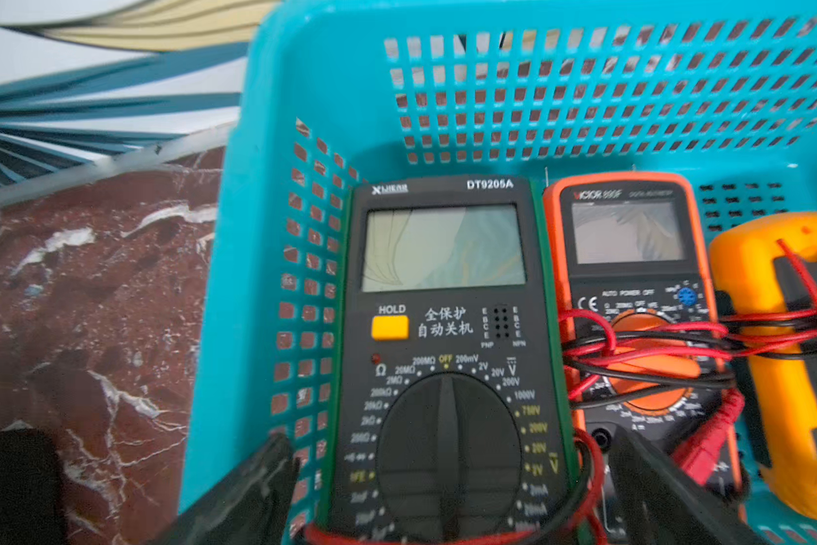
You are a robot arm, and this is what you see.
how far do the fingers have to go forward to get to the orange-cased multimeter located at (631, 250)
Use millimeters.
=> 91
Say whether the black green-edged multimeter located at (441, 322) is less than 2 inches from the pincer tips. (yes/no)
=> yes
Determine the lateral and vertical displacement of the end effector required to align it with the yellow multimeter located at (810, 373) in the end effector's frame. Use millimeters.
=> 175 right, then 32 down
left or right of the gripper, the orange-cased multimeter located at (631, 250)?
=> right
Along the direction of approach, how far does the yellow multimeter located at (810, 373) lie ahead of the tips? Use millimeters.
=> 58
